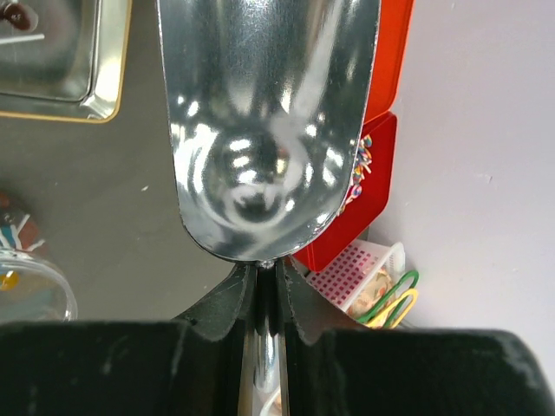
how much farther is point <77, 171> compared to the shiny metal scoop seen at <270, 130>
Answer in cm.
13.9
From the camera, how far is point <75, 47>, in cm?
21.8
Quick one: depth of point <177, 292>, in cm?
39.2
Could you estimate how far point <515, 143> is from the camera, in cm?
43.3
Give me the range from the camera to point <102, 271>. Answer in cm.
31.0
